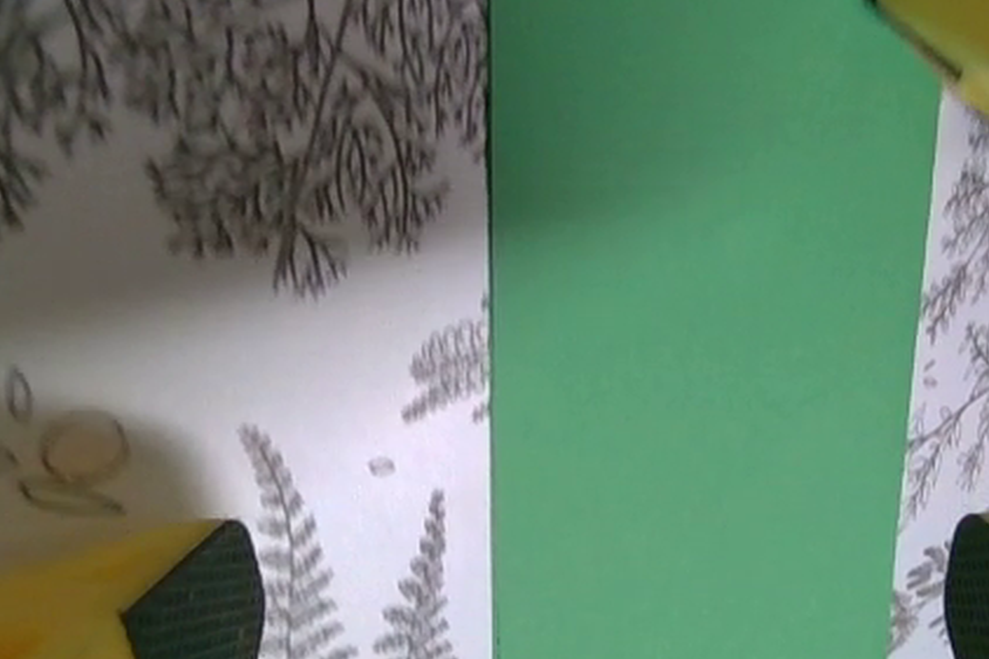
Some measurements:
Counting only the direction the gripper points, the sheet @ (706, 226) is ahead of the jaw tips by 5.3 centimetres.
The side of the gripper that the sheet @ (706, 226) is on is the right.
